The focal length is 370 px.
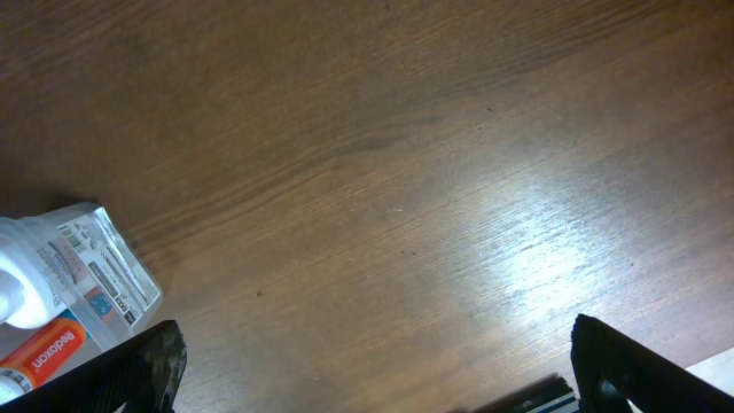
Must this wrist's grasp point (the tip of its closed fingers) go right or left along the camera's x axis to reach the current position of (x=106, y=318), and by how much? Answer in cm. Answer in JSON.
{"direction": "left", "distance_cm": 18.4}

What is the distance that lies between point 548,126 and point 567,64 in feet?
0.176

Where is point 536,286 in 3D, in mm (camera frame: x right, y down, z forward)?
(175, 82, 376)

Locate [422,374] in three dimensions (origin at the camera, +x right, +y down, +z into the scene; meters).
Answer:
(0.063, 0.180, 0.394)

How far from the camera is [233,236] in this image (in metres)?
0.339

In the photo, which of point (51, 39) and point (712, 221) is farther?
point (712, 221)

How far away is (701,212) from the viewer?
0.366 m

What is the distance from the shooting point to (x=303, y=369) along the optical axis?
1.253ft

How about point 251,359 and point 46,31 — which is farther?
point 251,359

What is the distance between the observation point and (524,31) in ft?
1.017

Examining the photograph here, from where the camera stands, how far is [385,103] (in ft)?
1.042

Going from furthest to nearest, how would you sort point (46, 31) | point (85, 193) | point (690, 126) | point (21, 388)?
point (690, 126)
point (85, 193)
point (46, 31)
point (21, 388)

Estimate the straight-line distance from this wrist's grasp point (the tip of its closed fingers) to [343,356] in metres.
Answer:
0.311

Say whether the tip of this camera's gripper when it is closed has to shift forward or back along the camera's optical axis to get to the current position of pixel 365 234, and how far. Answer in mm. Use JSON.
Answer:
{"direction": "forward", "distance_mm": 253}

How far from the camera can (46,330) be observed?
10.38 inches

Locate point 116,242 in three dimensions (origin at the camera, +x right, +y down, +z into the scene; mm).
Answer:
(-209, 32, 312)

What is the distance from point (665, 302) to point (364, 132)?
36.8 centimetres

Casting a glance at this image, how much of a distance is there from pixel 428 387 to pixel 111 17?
44.7 centimetres

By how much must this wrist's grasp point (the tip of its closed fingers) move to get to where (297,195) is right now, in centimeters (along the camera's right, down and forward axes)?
(-5.9, -4.4, 23.8)

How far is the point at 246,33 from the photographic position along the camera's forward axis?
0.296 metres

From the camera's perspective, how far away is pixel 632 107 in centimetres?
33.3

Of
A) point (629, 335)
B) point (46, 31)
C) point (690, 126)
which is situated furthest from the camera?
point (629, 335)

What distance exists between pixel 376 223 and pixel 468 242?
0.091 meters

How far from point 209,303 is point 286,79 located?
220 millimetres

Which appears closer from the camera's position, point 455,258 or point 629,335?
point 455,258

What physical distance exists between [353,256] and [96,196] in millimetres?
232

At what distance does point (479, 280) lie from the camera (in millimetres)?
369
